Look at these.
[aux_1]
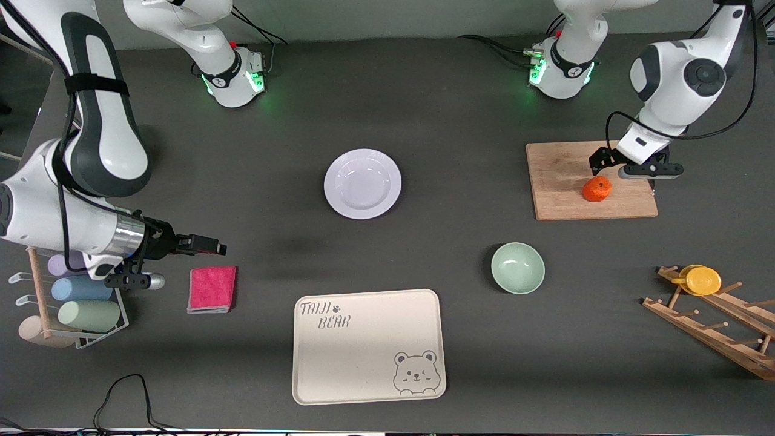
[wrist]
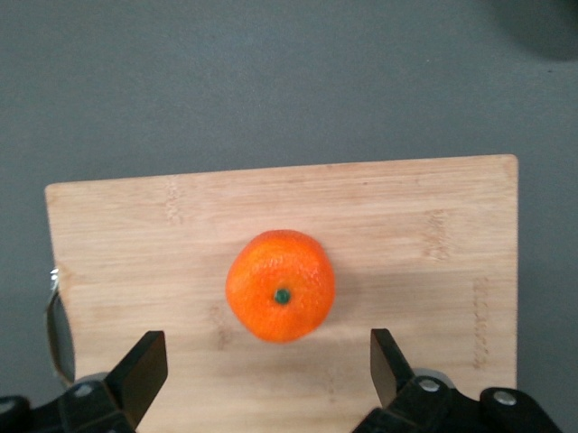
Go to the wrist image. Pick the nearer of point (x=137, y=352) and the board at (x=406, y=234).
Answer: Point (x=137, y=352).
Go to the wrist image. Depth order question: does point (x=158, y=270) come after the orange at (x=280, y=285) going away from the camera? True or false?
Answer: True.
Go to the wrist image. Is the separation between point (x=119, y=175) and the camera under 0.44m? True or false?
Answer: True.
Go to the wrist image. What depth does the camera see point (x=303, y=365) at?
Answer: 0.256m.
